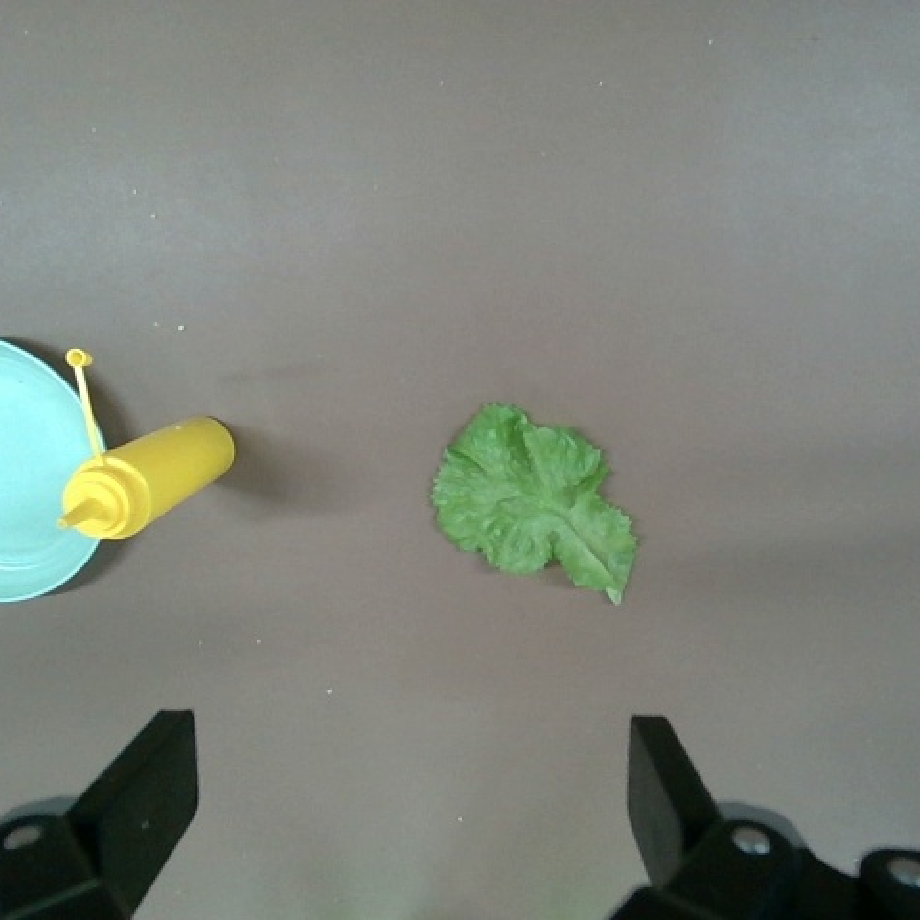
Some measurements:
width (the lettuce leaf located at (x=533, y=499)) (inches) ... 5.8
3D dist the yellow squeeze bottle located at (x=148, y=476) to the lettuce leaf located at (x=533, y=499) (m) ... 0.252
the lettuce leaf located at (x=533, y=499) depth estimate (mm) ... 525
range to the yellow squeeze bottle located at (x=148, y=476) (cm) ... 41.2
